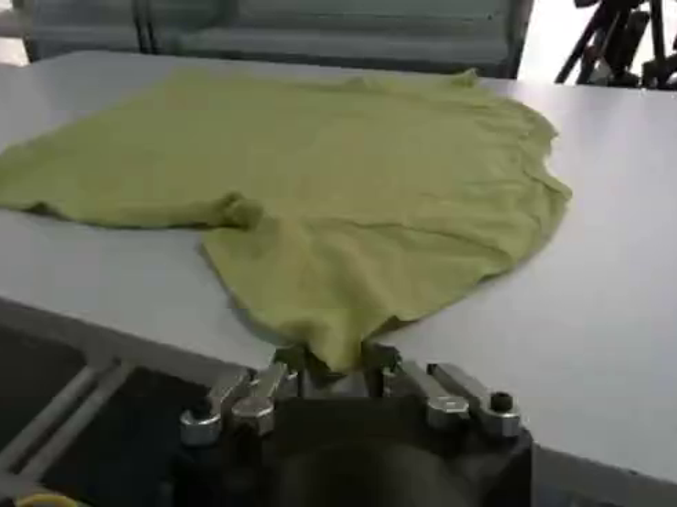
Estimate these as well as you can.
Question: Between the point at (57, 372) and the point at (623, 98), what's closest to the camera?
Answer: The point at (623, 98) is in front.

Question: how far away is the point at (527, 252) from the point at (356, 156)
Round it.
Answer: Roughly 19 cm.

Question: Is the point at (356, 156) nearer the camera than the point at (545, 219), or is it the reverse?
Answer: That would be the point at (545, 219).

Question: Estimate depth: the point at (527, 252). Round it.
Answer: About 30 cm.

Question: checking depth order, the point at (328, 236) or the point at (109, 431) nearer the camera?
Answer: That would be the point at (328, 236).

